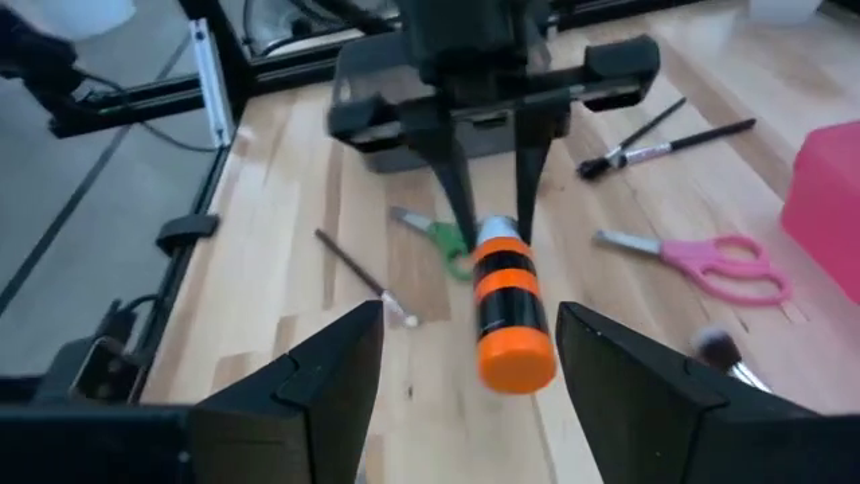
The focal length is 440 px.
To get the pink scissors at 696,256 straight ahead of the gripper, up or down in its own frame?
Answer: It's down in the gripper's frame.
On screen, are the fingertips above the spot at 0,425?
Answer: Yes.
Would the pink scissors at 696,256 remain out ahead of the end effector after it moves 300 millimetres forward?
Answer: No.
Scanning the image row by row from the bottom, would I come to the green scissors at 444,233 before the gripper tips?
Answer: No.
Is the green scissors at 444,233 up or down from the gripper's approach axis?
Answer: The gripper should go down.
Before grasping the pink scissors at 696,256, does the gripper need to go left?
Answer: No.
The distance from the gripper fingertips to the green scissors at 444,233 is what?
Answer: The gap is 0.256 metres.
